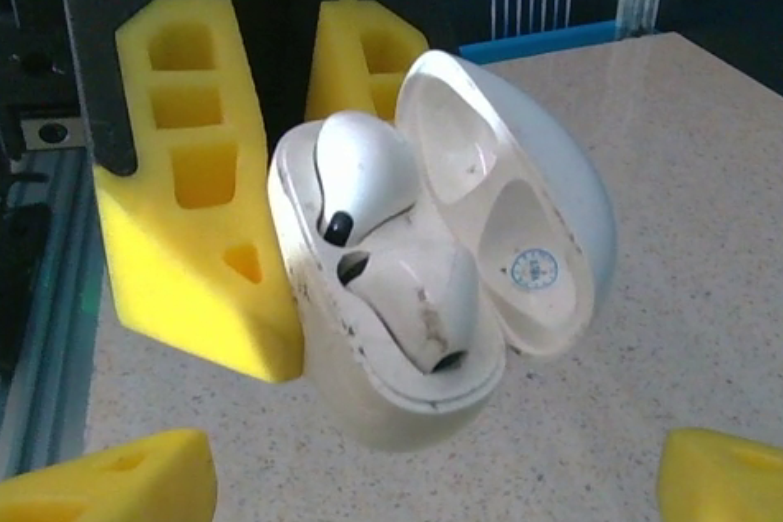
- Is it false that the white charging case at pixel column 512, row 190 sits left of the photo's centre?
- Yes.
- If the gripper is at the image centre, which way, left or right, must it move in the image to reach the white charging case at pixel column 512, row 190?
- Right.
